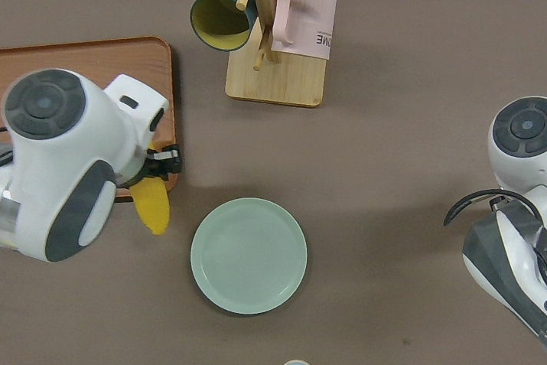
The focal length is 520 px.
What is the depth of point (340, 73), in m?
0.876
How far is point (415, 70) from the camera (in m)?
0.877
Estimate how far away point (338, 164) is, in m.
0.859
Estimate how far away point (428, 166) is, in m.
0.858
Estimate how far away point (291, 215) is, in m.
0.845
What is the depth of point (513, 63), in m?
0.880
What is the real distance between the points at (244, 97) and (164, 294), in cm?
34.9
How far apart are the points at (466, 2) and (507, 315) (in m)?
0.526
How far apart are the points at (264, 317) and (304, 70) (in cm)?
40.9
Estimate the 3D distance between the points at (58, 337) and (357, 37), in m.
0.686
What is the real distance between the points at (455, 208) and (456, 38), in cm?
29.2
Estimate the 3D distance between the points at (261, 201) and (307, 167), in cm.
9.4
